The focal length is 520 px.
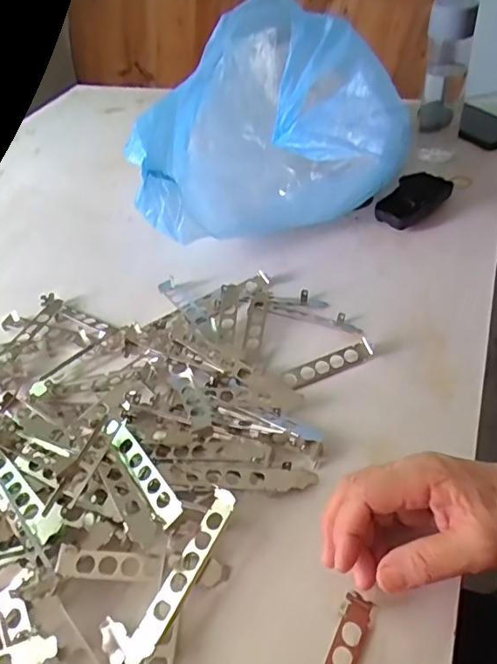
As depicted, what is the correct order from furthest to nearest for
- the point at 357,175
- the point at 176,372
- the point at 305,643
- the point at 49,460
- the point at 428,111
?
1. the point at 428,111
2. the point at 357,175
3. the point at 176,372
4. the point at 49,460
5. the point at 305,643

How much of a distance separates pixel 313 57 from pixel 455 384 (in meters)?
0.41

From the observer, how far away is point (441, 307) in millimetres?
548

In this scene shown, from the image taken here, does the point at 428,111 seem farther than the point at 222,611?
Yes

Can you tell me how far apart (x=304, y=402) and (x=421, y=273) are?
222 millimetres

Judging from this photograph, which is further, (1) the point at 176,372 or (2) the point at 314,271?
(2) the point at 314,271

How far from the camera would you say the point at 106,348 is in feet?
1.77

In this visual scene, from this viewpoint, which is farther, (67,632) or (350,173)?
(350,173)

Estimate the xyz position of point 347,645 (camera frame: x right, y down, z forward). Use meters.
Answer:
(0.062, 0.196, 0.332)

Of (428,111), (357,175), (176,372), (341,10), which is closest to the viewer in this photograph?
(176,372)

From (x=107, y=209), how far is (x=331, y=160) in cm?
33.3

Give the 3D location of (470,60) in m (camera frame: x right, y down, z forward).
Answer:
(0.274, -0.335, 0.631)

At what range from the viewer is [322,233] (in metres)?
0.62

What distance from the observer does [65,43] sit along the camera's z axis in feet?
5.08

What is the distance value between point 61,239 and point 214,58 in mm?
312

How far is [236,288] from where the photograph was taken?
58.0 centimetres

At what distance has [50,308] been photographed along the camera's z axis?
1.921 feet

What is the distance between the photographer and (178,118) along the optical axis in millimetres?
617

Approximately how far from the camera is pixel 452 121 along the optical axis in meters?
0.73

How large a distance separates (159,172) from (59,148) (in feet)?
1.49

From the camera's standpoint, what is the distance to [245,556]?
38.1 centimetres

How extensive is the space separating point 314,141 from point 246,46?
21.2 cm

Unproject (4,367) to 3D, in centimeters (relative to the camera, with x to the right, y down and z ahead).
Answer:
(-24.4, 3.5, 52.9)
